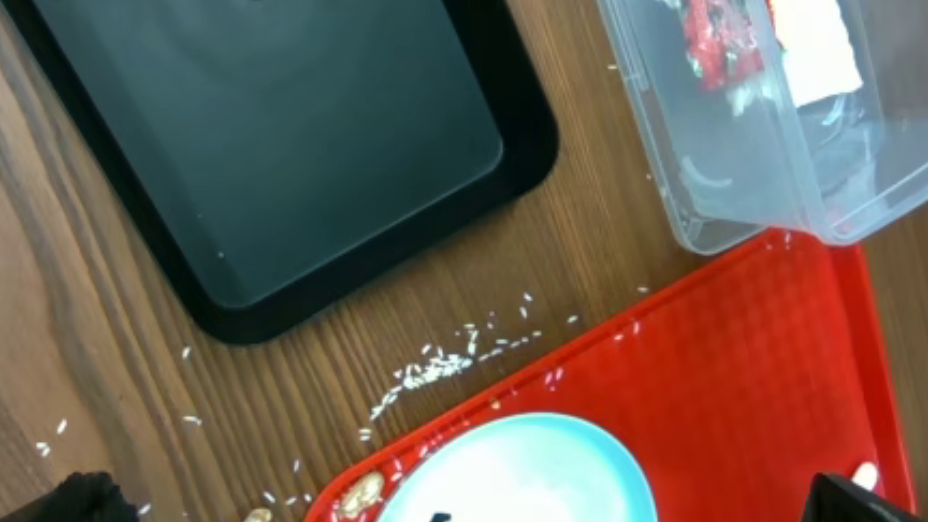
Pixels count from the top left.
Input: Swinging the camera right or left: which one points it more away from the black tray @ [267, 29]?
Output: right
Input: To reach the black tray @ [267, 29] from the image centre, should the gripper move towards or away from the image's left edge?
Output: towards
